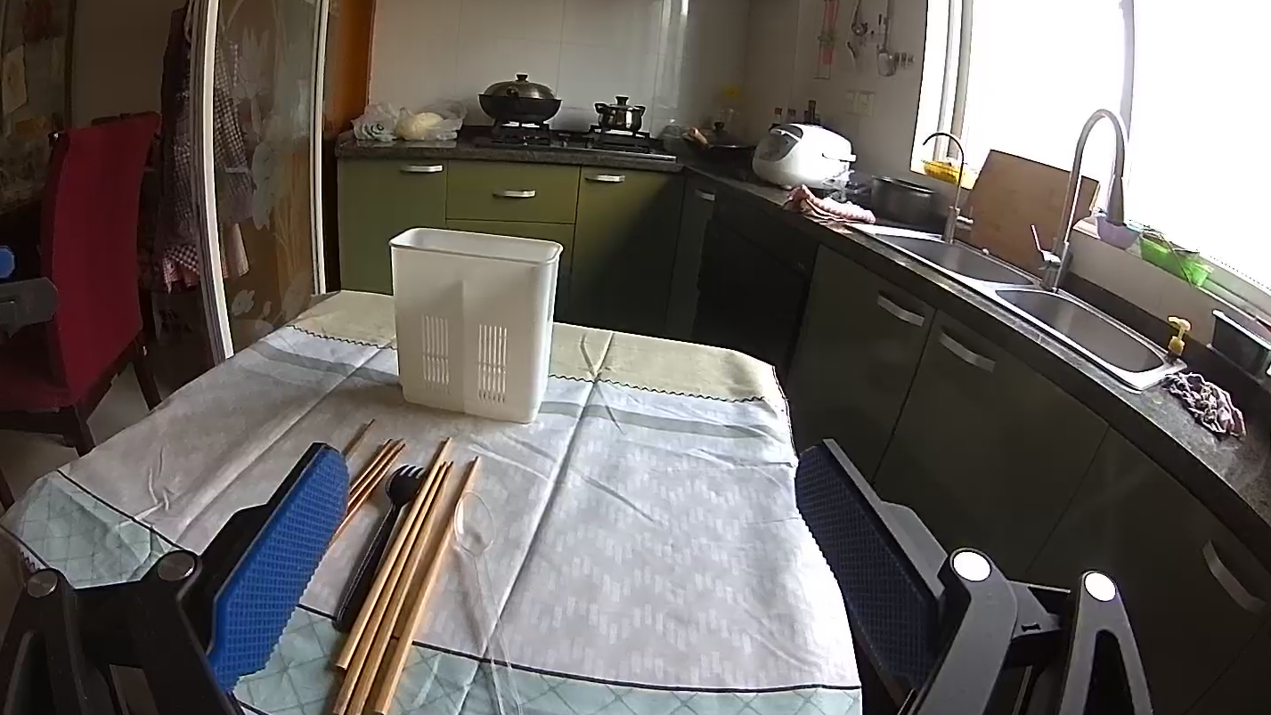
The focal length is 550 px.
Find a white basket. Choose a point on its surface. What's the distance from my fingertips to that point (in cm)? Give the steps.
Where the fingertips would meet: pixel (568, 451), depth: about 12.9 cm
White basket: pixel (472, 296), depth: about 45.4 cm
Forward = object depth - fingertip depth = 45.4 - 12.9 = 32.5 cm
Right of the fingertips: about -7.7 cm
Down from the fingertips: about -3.9 cm
Total distance = sqrt(forward^2 + right^2 + down^2) = sqrt(32.5^2 + (-7.7)^2 + (-3.9)^2) = 33.6 cm
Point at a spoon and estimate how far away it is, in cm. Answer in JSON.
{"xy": [472, 514], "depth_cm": 37.9}
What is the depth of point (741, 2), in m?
2.269
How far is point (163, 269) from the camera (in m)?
1.236
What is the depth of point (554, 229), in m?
1.996
